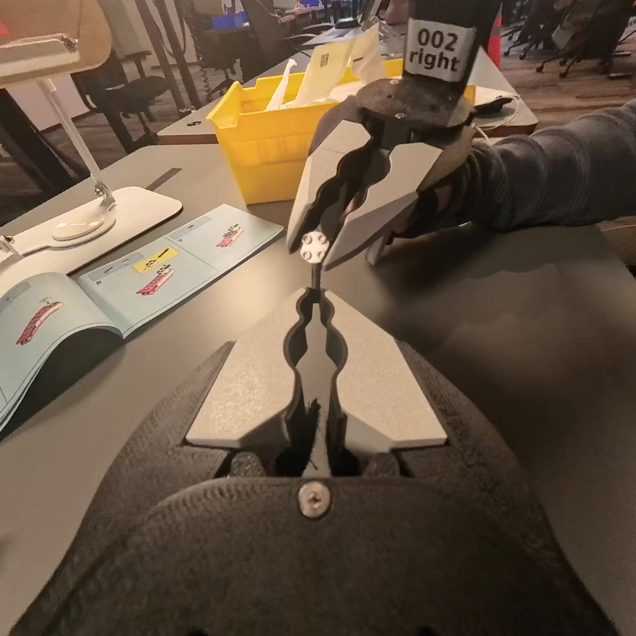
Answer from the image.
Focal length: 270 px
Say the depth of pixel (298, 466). Roughly 15.4 cm from the viewpoint.
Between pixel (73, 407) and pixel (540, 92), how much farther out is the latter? My estimate is 252.4 cm.
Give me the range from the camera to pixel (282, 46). It's about 165.7 cm away.
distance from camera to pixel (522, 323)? It's about 20.2 cm away.
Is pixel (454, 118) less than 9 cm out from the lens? No.
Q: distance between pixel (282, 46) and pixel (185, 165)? I get 183.2 cm.
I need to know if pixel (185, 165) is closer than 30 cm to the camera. No.
